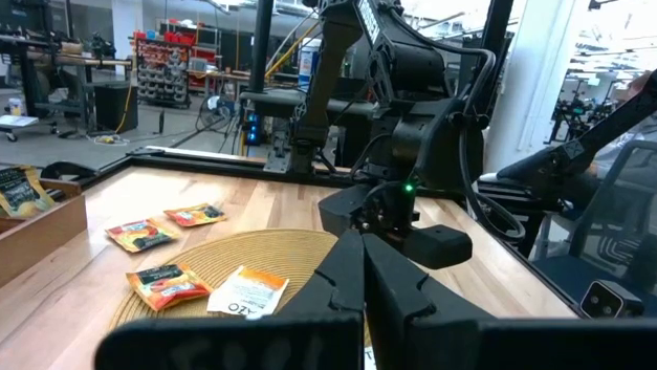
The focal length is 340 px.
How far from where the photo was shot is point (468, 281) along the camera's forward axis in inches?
18.25

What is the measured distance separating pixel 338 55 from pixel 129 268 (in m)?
0.466

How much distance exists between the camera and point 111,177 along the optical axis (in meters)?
0.670

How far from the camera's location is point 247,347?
0.036m

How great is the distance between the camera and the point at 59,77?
3888 millimetres

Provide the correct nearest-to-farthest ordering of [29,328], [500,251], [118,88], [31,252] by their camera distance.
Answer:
1. [29,328]
2. [31,252]
3. [500,251]
4. [118,88]

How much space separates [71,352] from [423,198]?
67.6 centimetres

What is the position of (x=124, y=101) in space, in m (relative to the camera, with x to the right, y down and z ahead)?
(-2.257, -0.926, 3.763)

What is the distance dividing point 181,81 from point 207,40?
59.3 centimetres

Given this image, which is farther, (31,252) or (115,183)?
(115,183)

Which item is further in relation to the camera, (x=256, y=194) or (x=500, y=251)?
(x=256, y=194)

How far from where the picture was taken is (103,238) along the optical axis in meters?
0.458

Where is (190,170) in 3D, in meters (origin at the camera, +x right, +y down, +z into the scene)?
(-0.318, -0.034, 0.785)

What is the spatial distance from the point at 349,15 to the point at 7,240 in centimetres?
52.9

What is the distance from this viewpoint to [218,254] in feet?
1.476

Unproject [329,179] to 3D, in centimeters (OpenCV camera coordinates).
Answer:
(0.3, -1.2, 80.6)

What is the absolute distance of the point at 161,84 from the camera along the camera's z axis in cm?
416.9

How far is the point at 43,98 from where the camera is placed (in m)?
3.809

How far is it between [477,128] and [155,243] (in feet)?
1.374

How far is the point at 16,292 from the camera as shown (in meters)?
0.340

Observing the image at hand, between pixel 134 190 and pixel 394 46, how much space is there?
1.800ft

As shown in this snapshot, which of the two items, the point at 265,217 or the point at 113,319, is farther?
the point at 265,217

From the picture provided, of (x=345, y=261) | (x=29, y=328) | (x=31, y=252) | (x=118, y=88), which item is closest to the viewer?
(x=345, y=261)
